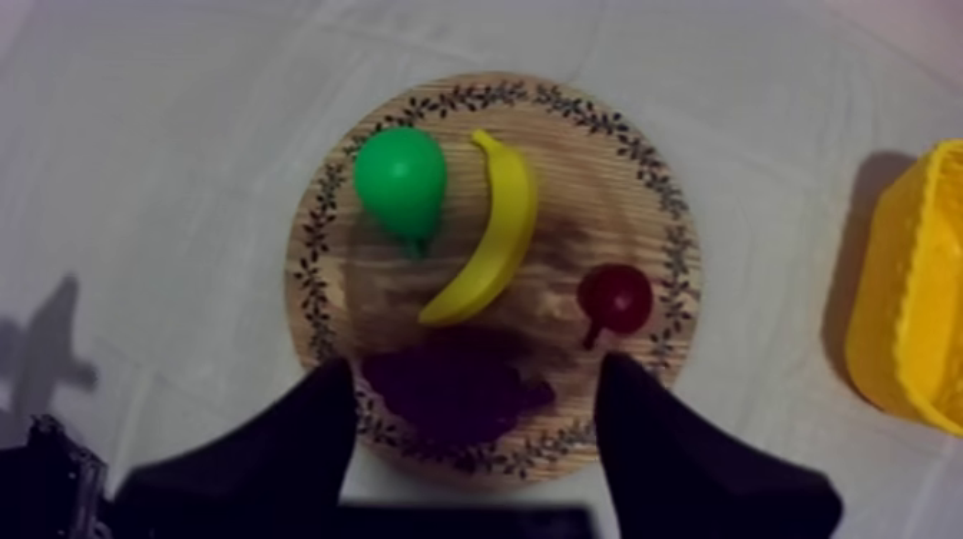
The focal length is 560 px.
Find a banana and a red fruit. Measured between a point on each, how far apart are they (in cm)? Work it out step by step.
Banana: at (479, 283), depth ≈ 37.0 cm
Red fruit: at (614, 287), depth ≈ 35.9 cm
Gap in the image plane ≈ 8.8 cm
Depth gap = 37.0 − 35.9 = 1.1 cm
Total distance = √(gap in the image plane² + depth gap²) = √(8.8² + 1.1²) = 8.9 cm
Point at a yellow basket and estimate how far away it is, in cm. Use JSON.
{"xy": [904, 337], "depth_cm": 28.7}
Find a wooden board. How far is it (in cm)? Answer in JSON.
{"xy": [614, 210], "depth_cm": 40.3}
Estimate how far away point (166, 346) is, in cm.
40.3
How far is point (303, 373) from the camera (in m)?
0.398
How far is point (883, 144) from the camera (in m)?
0.414
